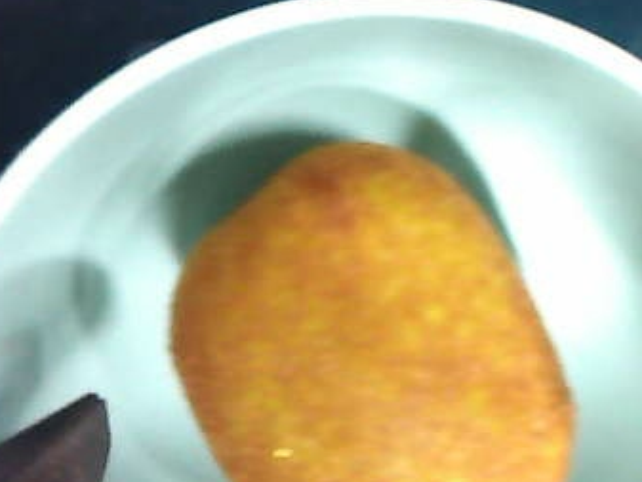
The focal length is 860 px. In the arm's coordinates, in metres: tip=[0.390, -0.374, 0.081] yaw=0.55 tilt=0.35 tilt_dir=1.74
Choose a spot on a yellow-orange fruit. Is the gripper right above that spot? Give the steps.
Yellow-orange fruit: at (372, 364)
Where the gripper would land: (420, 410)
Error right in the image ~ -0.007 m
Error up in the image ~ 0.006 m
Image right, in the arm's axes = (cos(yaw), sin(yaw)) = (cos(0.55), sin(0.55)) = (0.853, 0.523)
Image up, in the arm's axes = (-sin(yaw), cos(yaw)) = (-0.523, 0.853)
Move = error right * image right + error up * image up = -0.007 * (0.853, 0.523) + 0.006 * (-0.523, 0.853) = (-0.009, 0.001) m
Target = tip + move = (0.390, -0.374) + (-0.009, 0.001) = (0.381, -0.373) m
Distance to move = sqrt((-0.009)**2 + 0.001**2) = 0.009 m
Lined up (within 0.02 m)? 0.009 < 0.02, so yes
